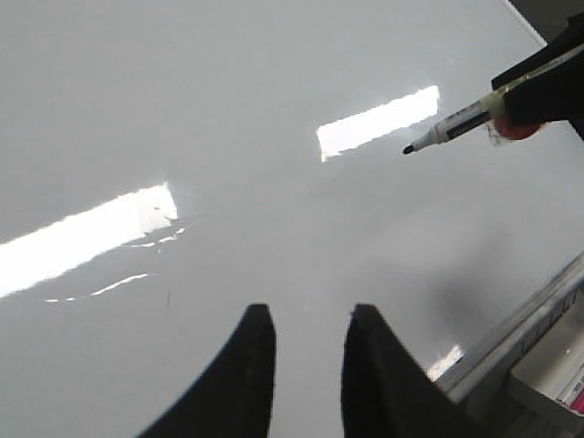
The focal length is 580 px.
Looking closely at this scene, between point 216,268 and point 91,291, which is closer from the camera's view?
point 91,291

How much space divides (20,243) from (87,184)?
0.169ft

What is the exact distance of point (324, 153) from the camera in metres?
0.462

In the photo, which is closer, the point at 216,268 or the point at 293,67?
the point at 216,268

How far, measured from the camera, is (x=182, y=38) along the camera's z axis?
43.9 centimetres

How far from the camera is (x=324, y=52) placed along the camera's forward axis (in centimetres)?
52.3

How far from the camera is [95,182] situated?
1.147 ft

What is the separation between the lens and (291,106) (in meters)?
0.467

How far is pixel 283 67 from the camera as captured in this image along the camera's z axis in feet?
1.587

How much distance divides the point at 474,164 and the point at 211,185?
293 mm

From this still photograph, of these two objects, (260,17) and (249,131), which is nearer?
(249,131)

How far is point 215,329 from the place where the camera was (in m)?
0.345

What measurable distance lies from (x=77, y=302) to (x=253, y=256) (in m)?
0.112

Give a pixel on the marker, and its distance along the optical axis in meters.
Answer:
(467, 124), 0.356 meters

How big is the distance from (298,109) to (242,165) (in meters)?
0.086

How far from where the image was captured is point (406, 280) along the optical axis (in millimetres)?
442

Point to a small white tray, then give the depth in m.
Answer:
(582,356), 0.729 m

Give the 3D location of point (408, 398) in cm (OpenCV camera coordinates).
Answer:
(1.6, 2.4, 8.2)

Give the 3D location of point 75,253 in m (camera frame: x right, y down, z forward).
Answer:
(-0.117, 0.018, 0.325)
